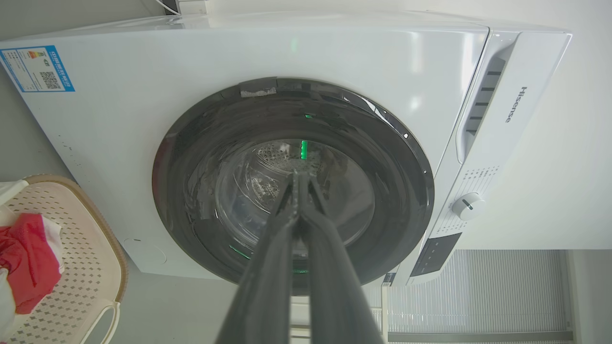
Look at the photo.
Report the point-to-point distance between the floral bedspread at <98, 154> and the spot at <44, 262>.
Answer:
There isn't a floral bedspread in this view.
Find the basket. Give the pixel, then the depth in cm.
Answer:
<81, 258>, 43.8 centimeters
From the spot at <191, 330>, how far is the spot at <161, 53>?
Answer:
Roughly 102.8 centimeters.
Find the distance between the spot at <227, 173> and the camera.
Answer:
Roughly 42.5 centimeters.
